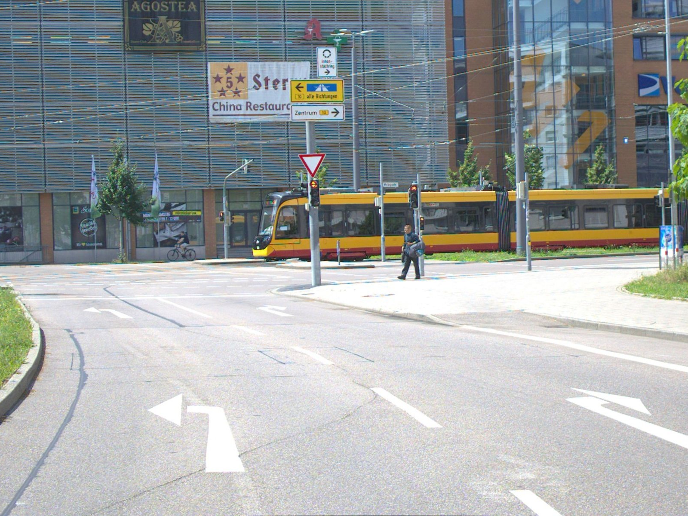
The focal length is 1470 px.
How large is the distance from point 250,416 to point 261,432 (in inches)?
43.4

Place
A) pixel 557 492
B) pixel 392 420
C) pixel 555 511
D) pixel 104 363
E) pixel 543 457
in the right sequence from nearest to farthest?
pixel 555 511 < pixel 557 492 < pixel 543 457 < pixel 392 420 < pixel 104 363

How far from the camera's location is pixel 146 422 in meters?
12.5

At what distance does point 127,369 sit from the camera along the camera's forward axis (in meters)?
17.6

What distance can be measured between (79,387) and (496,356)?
19.3ft

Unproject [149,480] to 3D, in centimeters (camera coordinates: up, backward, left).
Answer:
(-139, -931, 123)

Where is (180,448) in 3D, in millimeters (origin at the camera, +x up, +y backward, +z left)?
(-1382, -10769, 1194)

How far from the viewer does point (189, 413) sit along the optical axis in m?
13.0

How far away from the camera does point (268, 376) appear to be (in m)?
16.4

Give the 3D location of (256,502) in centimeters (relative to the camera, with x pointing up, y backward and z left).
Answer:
(-141, -855, 51)

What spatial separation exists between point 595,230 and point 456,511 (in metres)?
69.6

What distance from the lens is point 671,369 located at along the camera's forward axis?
1696 centimetres

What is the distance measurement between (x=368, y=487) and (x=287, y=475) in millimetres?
710

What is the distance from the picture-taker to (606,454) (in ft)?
33.8

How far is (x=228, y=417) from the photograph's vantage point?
41.7ft

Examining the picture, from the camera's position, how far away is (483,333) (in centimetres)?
2407

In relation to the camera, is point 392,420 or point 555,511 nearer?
point 555,511

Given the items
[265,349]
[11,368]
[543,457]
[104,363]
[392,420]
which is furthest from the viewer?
[265,349]

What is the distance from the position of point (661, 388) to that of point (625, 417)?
2.32m

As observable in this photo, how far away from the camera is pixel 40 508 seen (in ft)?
28.1

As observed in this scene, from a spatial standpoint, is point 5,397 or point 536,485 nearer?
point 536,485

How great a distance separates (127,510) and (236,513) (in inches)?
26.1
